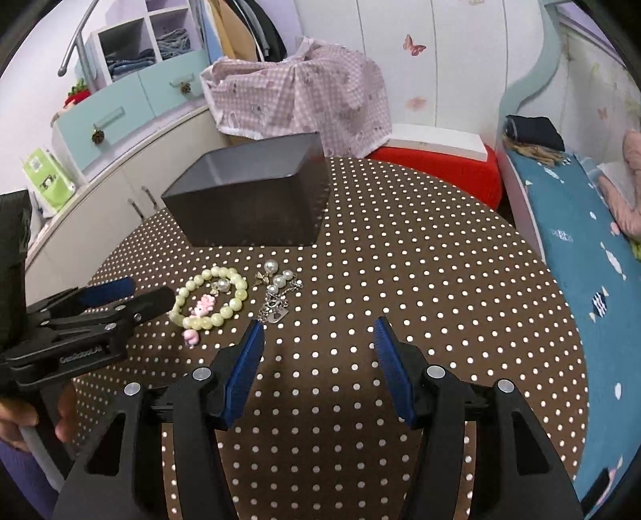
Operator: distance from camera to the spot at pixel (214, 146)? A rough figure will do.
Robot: I'd say 93 centimeters.
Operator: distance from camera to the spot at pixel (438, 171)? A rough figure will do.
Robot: I'd say 106 centimeters.
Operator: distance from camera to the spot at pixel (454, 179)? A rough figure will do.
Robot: I'd say 104 centimeters.
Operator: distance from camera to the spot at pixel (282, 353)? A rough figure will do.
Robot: I'd say 15 centimeters.
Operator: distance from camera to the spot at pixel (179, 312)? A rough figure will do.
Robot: I'd say 19 centimeters.
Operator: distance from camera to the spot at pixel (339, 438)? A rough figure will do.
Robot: I'd say 11 centimeters.
